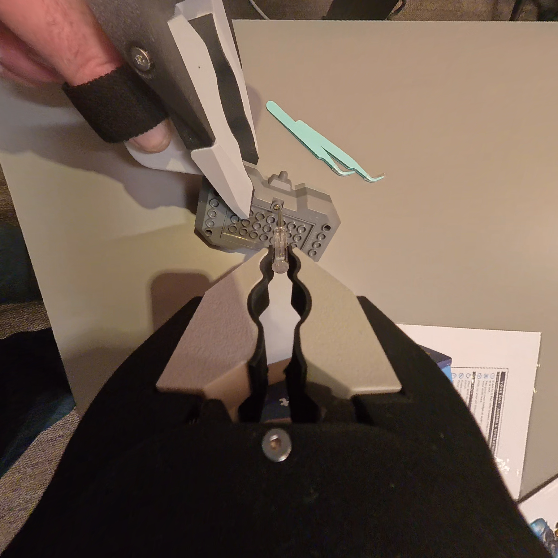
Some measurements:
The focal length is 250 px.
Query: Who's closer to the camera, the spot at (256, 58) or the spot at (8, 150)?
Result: the spot at (8, 150)
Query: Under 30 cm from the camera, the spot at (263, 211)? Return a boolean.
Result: true
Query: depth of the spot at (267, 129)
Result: roughly 21.8 cm
